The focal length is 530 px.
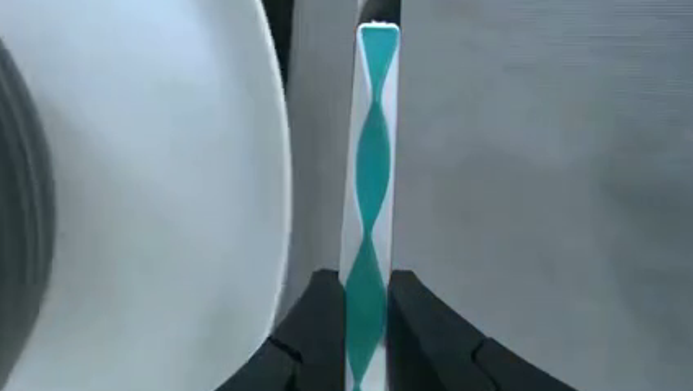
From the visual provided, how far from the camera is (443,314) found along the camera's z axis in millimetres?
85

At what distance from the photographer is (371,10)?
0.133 metres

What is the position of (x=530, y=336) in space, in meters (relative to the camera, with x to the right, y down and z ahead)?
(0.052, 0.040, 0.150)

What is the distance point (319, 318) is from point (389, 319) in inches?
0.58

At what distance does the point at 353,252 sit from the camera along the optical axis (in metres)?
0.106

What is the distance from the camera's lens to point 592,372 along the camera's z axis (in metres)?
0.151

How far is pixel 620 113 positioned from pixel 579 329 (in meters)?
0.059

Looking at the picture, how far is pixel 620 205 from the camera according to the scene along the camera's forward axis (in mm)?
141

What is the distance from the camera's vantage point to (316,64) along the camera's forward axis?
13.9 cm

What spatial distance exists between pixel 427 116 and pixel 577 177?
4.3cm

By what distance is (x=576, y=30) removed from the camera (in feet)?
0.436

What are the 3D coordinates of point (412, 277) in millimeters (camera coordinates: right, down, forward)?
(13, 16, 104)

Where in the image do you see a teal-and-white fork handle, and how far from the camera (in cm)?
(365,260), 10.6 cm

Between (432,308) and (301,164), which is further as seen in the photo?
(301,164)

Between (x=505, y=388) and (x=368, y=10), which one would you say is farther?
(x=368, y=10)

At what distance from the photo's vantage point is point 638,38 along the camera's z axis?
0.131 metres

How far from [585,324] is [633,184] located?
40 millimetres

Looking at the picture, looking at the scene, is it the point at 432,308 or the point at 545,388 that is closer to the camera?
the point at 545,388
